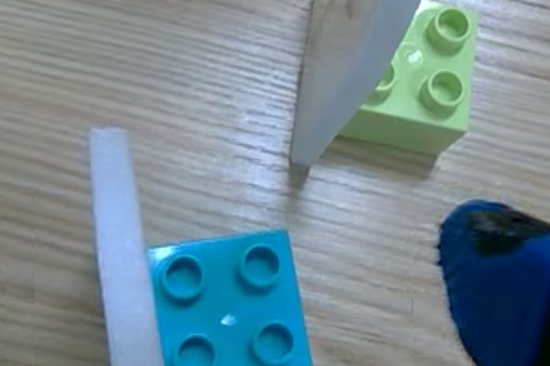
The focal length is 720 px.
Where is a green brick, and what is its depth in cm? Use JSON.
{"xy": [419, 106], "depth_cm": 17.2}
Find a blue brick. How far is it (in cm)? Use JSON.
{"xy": [234, 334], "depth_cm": 15.0}
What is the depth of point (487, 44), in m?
0.204
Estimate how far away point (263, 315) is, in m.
0.151
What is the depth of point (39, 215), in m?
0.178
